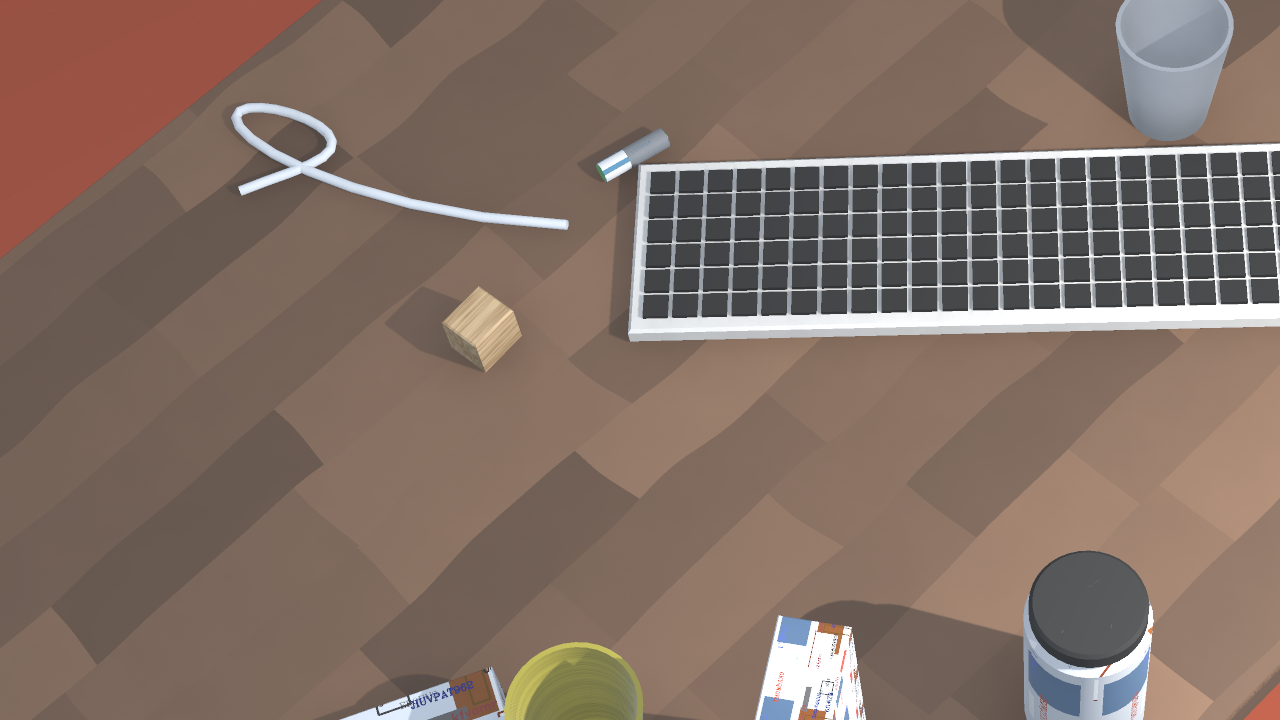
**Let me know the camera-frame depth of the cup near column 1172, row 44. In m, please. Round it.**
around 1.6m

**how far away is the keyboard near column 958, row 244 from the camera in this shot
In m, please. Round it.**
around 1.6m

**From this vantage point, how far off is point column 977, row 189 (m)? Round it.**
around 1.6m

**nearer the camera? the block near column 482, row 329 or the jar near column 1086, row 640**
the jar

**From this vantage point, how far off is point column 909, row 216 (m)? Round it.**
around 1.6m

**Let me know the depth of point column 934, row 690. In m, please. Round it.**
around 1.4m

